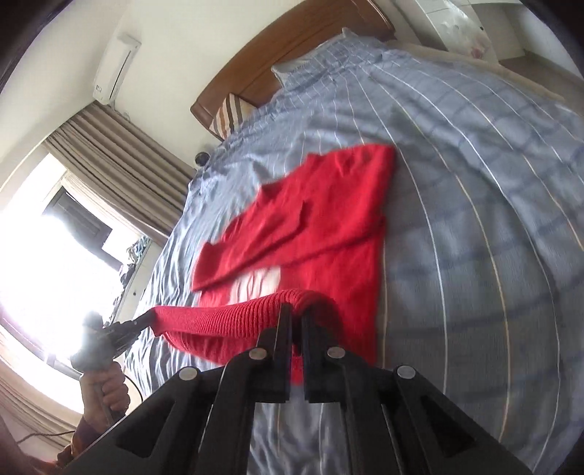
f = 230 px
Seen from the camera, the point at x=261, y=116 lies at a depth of 115.9 cm.
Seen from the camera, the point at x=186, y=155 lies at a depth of 219.6 cm.
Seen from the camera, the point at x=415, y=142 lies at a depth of 24.6 cm.
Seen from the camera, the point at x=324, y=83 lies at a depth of 80.5 cm.
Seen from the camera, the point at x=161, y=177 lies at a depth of 204.2 cm.
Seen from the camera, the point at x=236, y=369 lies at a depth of 6.8 cm.
